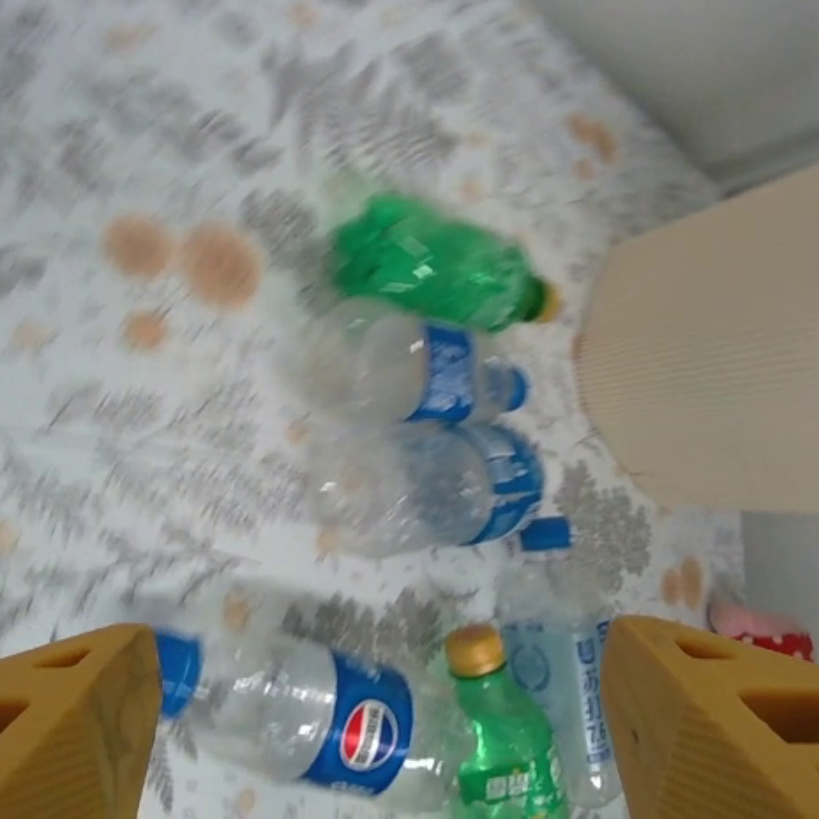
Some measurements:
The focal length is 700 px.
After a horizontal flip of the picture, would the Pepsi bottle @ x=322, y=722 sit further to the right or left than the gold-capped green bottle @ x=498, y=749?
right
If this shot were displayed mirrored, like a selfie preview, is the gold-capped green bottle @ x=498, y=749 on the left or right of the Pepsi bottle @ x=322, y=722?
left
